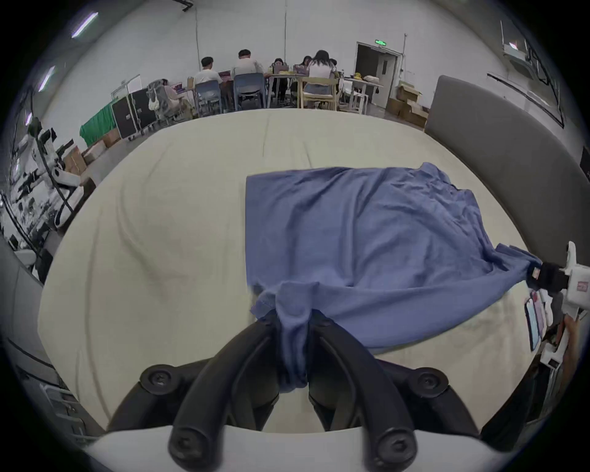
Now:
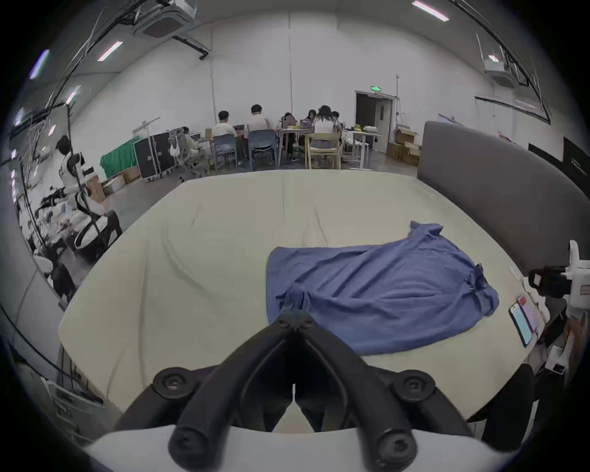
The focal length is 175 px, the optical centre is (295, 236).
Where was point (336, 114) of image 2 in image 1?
[334, 62]
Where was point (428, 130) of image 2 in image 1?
[442, 84]
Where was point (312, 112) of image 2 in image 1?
[307, 58]
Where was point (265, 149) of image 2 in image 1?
[252, 94]
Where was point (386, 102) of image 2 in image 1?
[390, 57]
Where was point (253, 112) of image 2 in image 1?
[241, 56]
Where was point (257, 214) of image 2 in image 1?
[228, 153]
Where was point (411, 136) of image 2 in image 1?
[414, 95]
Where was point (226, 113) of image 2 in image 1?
[210, 59]
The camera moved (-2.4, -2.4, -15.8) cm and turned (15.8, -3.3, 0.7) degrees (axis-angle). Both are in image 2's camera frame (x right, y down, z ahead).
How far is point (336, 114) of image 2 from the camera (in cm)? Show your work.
In image 1: (334, 62)
Lens distortion: too large to triangulate
Depth by eye ≈ 351.4 cm
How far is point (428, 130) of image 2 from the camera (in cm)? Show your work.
In image 1: (442, 84)
Lens distortion: too large to triangulate
Depth by eye ≈ 93.2 cm
